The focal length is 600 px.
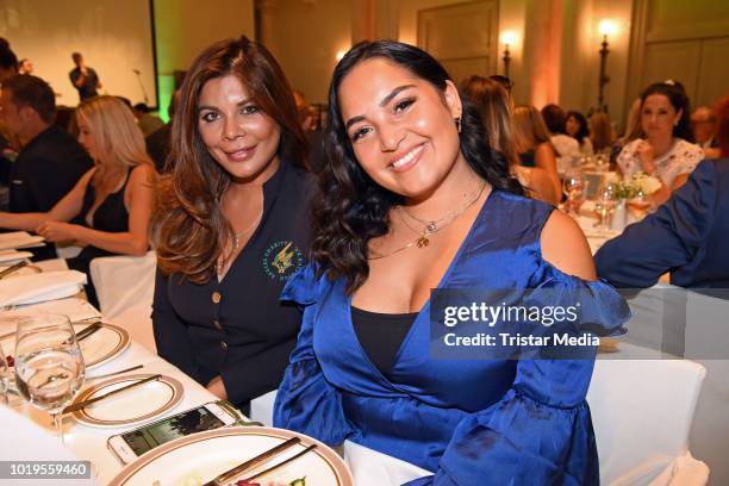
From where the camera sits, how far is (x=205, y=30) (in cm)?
1277

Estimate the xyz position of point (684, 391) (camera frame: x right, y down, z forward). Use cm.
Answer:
(71, 33, 134)

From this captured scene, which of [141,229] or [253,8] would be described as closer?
[141,229]

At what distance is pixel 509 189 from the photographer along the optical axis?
156 centimetres

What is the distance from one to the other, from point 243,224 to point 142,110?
8339 millimetres

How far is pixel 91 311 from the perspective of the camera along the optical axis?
1982 millimetres

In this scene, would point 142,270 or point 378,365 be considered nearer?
point 378,365

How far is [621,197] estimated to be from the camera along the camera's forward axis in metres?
3.32

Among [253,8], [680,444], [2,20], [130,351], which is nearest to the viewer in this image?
[680,444]

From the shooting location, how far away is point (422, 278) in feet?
4.71

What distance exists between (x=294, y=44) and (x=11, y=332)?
1337cm

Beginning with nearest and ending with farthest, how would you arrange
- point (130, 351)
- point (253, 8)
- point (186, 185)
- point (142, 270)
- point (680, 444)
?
point (680, 444) < point (130, 351) < point (186, 185) < point (142, 270) < point (253, 8)

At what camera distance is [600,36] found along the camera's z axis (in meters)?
10.4

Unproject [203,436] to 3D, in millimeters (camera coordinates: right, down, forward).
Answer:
(-299, 359, 1115)

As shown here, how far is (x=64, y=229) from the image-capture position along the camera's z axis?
329 cm

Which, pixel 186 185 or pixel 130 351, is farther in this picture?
pixel 186 185

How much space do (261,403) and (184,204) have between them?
2.36ft

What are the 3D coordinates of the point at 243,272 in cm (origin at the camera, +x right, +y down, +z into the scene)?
(-38, 9, 189)

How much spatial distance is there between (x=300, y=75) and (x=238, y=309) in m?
13.1

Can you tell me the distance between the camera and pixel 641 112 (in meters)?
4.56

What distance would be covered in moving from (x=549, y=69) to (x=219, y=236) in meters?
8.75

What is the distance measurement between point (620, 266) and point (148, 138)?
173 inches

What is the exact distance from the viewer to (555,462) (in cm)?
124
